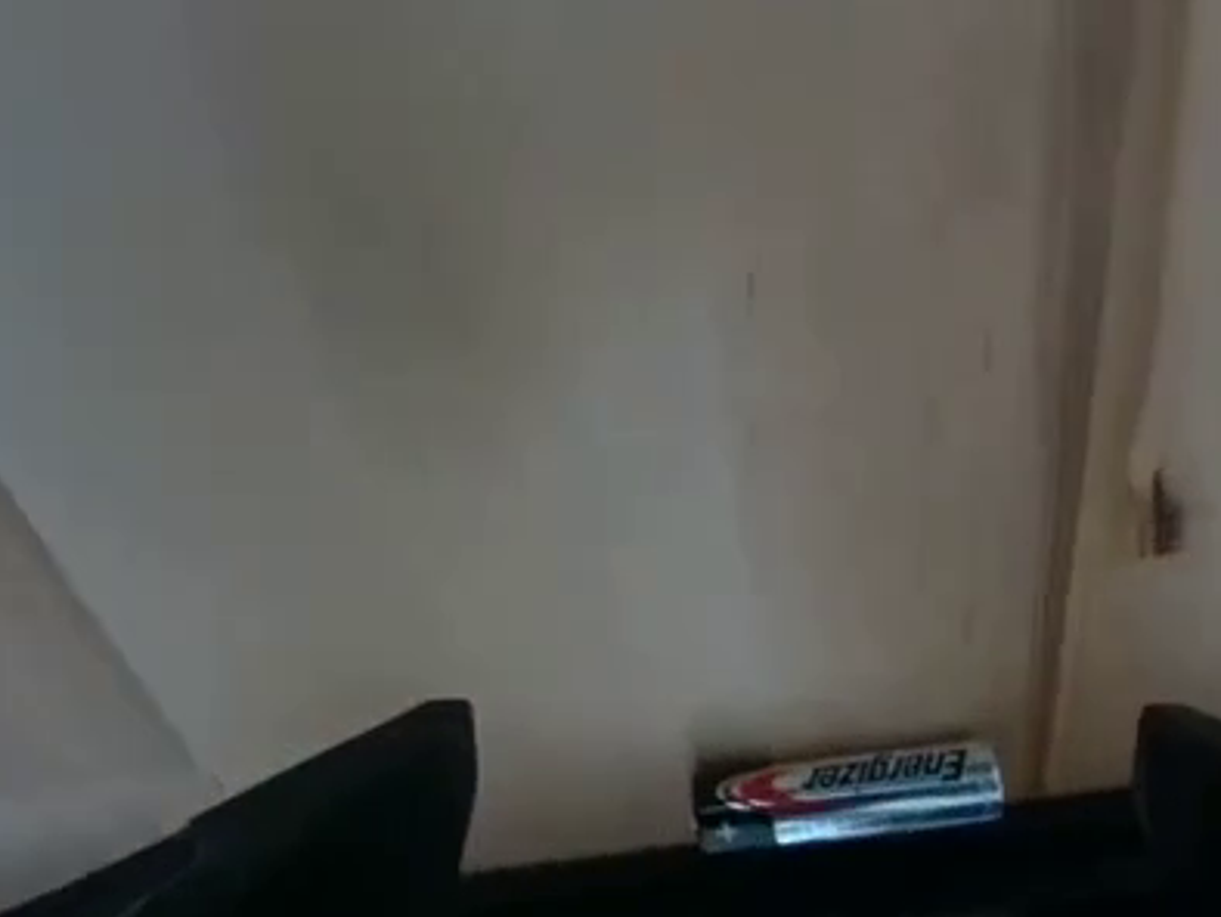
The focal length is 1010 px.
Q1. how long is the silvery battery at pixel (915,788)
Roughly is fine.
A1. Maybe 2 in.

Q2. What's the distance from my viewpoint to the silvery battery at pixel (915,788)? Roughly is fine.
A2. Its depth is about 6 in.

